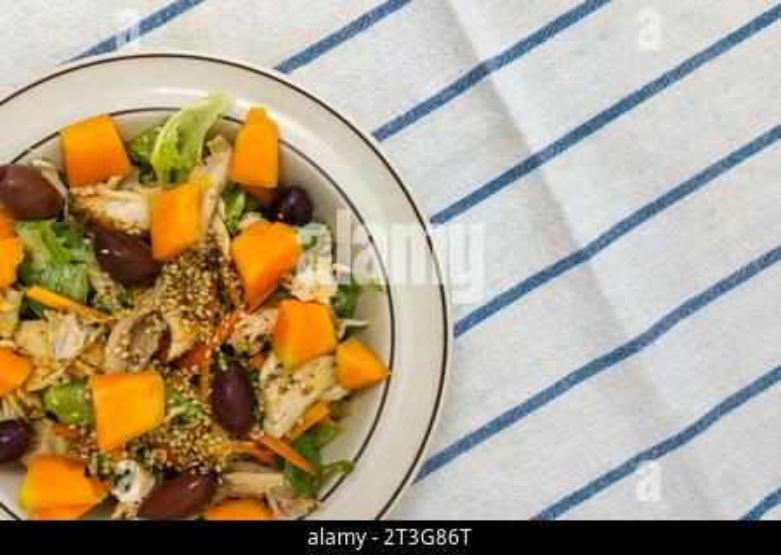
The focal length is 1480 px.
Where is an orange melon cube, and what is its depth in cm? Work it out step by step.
Location: (59, 484)
Edges: (23, 483), (105, 486)
Size in pixels = sqrt((105 - 23)**2 + (486 - 483)**2) = 82 px
Physical size ~ 3.0 cm
Depth = focal length * physical size / size in pixels = 1480 * 3.0 / 82 = 54.1 cm
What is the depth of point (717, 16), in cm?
58.8
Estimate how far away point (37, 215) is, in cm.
54.6
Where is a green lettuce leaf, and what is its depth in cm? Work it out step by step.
Location: (186, 137)
Edges: (158, 177), (217, 94)
Size in pixels = sqrt((217 - 158)**2 + (177 - 94)**2) = 102 px
Physical size ~ 3.8 cm
Depth = focal length * physical size / size in pixels = 1480 * 3.8 / 102 = 55.1 cm
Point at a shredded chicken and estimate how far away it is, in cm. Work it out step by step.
Location: (164, 316)
Edges: (113, 372), (209, 266)
Size in pixels = sqrt((209 - 113)**2 + (372 - 266)**2) = 143 px
Physical size ~ 5.3 cm
Depth = focal length * physical size / size in pixels = 1480 * 5.3 / 143 = 54.9 cm
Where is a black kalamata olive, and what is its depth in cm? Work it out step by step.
Location: (179, 498)
Edges: (139, 515), (216, 483)
Size in pixels = sqrt((216 - 139)**2 + (515 - 483)**2) = 83 px
Physical size ~ 3.1 cm
Depth = focal length * physical size / size in pixels = 1480 * 3.1 / 83 = 55.3 cm
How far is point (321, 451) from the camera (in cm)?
56.2
